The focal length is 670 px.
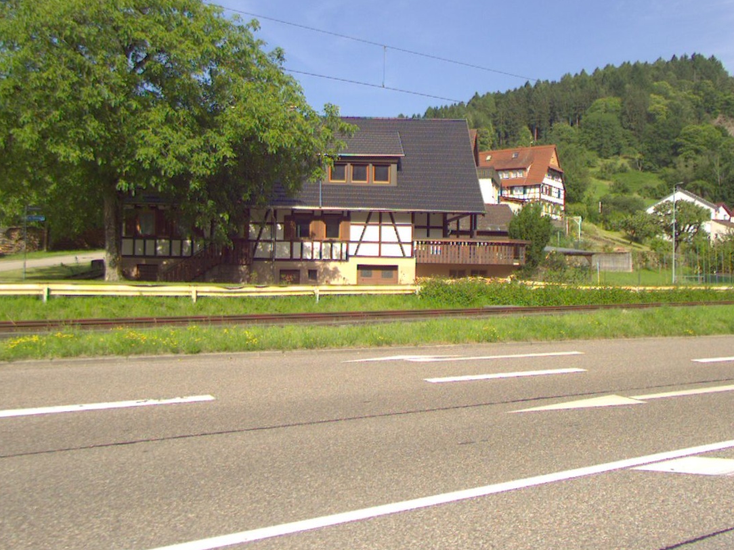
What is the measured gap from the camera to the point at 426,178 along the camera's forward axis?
1372 inches

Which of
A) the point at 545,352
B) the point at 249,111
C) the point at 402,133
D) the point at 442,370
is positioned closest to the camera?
the point at 442,370

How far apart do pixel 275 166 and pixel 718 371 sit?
20335mm

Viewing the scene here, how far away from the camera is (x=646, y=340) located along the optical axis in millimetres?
13636

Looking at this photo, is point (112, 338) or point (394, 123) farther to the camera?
point (394, 123)

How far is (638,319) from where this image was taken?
1571 cm

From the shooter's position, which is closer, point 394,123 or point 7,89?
point 7,89

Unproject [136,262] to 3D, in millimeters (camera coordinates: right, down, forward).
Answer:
(-11626, -596, 33362)

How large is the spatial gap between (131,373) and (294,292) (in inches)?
508

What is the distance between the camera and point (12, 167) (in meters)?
25.6

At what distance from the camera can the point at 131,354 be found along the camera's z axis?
9576 millimetres

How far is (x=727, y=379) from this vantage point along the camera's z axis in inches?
364

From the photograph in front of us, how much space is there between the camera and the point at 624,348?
12426 mm

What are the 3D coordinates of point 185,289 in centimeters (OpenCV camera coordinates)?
(-542, 42, 1974)

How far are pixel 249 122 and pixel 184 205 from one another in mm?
5848

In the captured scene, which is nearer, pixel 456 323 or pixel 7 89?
pixel 456 323

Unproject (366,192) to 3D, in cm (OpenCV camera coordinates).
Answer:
(-4, -405, 3378)

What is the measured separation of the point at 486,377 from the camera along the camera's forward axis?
877 centimetres

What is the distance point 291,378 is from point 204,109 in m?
21.2

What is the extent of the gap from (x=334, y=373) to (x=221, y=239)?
25.9m

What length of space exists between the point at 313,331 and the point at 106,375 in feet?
13.4

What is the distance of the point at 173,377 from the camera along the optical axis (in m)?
8.26

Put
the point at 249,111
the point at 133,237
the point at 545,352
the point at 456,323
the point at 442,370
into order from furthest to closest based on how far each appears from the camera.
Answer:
1. the point at 133,237
2. the point at 249,111
3. the point at 456,323
4. the point at 545,352
5. the point at 442,370
